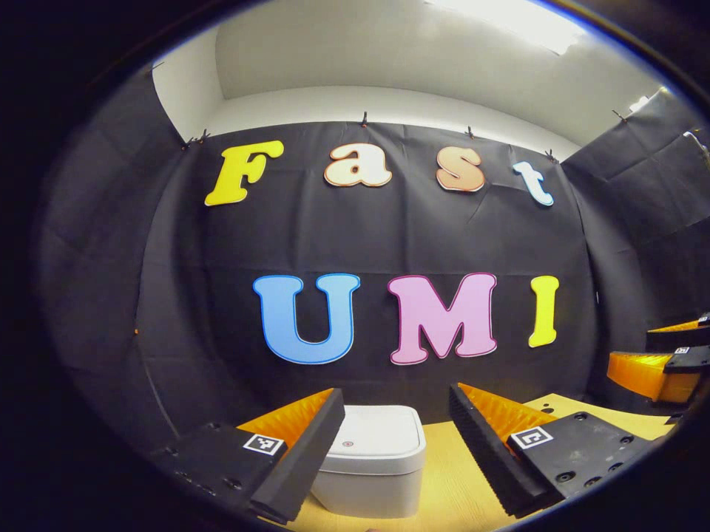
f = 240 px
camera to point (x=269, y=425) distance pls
3.4 inches
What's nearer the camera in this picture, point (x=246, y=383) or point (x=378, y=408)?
point (x=378, y=408)
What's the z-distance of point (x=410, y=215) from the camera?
28.1 inches
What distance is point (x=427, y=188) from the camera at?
28.7 inches
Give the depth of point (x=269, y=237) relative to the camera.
28.5 inches
